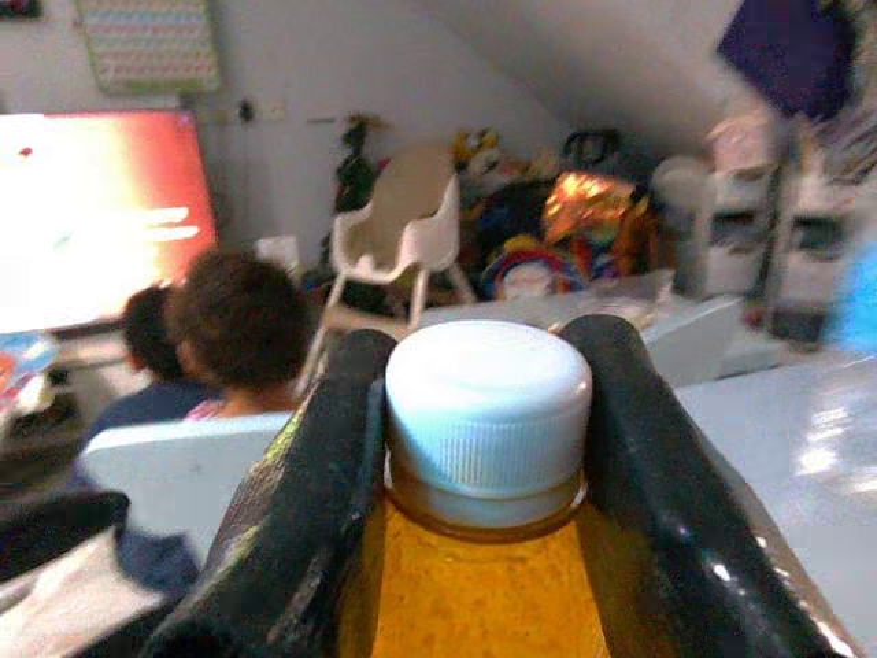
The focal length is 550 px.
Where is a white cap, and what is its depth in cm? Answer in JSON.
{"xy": [488, 396], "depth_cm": 6.7}
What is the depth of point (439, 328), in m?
0.088
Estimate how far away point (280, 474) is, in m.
0.060
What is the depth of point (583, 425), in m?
0.071
